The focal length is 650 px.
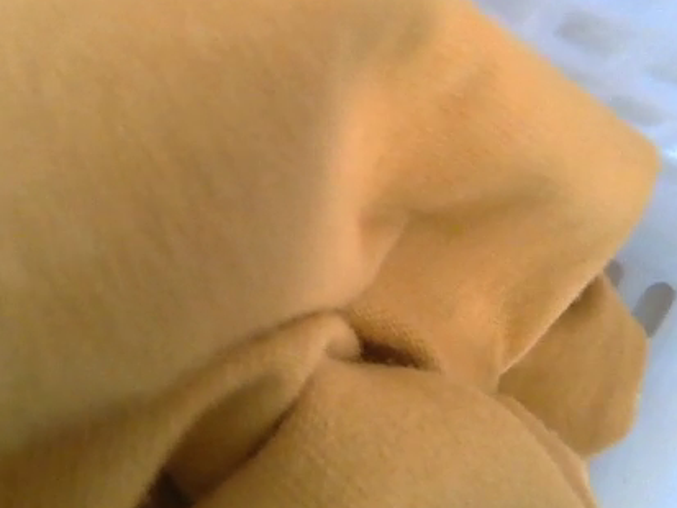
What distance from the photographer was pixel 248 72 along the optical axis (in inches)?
2.65

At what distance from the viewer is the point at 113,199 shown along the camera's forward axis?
6.2cm

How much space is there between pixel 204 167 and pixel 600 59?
0.263 ft

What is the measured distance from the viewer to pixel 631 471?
4.92 inches

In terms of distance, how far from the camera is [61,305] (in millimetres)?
61

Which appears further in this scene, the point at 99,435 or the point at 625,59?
the point at 625,59

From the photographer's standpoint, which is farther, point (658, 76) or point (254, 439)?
point (658, 76)

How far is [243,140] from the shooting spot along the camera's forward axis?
0.220 ft

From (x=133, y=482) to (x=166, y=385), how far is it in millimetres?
10

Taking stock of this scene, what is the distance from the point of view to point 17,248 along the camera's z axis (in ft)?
0.194

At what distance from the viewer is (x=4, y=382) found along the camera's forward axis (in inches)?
2.36

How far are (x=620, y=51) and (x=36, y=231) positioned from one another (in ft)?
0.323

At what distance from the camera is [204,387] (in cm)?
6.8

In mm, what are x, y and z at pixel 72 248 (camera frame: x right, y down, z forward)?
(-26, -1, 61)

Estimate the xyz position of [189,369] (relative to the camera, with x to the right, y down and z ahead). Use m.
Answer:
(-0.016, 0.012, 0.069)

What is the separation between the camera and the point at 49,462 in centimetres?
6.4

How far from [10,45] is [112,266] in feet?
0.078

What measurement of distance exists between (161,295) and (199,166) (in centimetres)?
1.4

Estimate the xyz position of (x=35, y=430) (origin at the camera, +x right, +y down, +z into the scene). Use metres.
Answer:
(-0.030, 0.018, 0.063)

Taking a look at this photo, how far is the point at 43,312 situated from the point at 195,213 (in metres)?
0.018
